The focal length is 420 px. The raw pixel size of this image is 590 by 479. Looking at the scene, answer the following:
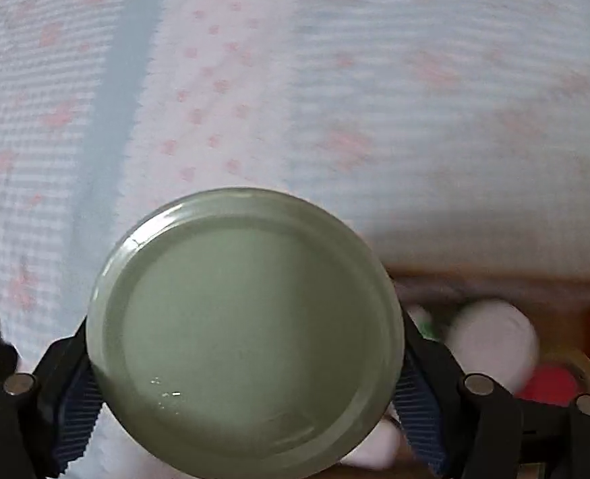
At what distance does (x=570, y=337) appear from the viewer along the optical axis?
0.299 meters

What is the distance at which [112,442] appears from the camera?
1.117 ft

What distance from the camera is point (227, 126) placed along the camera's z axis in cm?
39.6

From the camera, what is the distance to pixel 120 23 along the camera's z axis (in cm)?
45.0

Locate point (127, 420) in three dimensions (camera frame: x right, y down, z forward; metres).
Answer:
(-0.037, 0.043, 0.083)

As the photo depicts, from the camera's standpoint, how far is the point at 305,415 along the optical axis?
8.2 centimetres

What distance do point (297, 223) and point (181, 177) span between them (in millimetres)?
328

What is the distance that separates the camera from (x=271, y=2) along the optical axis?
42.2cm

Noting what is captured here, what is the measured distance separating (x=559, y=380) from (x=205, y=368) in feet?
1.052

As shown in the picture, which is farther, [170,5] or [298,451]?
[170,5]

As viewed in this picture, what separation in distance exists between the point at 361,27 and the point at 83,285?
1.315ft

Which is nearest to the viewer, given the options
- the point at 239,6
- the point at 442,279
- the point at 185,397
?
the point at 185,397

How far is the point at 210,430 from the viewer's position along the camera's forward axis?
0.081 meters

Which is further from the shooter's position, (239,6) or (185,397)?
(239,6)

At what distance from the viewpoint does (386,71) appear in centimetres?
38.4

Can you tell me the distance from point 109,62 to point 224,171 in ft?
0.741

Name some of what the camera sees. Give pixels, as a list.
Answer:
- pale green lid [245,335]

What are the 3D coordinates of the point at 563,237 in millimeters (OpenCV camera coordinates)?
(250, 6, 326)
